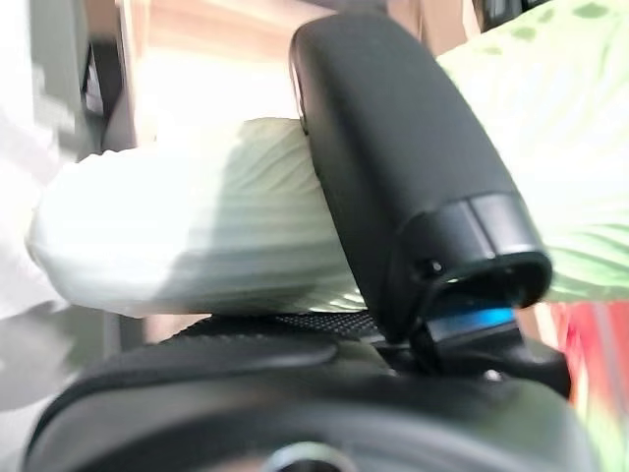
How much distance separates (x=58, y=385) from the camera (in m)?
0.564

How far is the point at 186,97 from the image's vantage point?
500 mm

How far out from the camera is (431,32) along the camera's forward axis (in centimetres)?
42.7

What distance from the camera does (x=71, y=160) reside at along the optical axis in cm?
68.5
